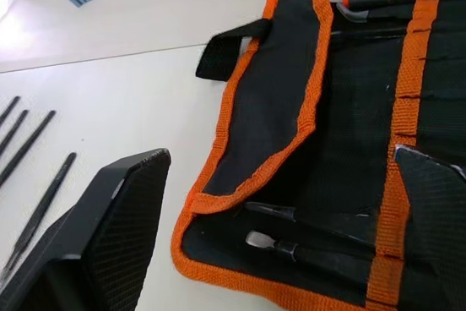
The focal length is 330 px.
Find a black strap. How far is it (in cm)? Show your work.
Location: (221, 53)
Edges: (202, 78), (253, 21)
Size in the image = √((253 − 202)² + (78 − 21)²) = 76 px
True size ≈ 5.0 cm
Depth = focal length × true size ÷ size in the image = 330 × 5.0 ÷ 76 = 21.7 cm
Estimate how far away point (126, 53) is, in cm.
30.5
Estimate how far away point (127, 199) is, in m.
0.070
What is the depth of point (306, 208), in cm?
14.1
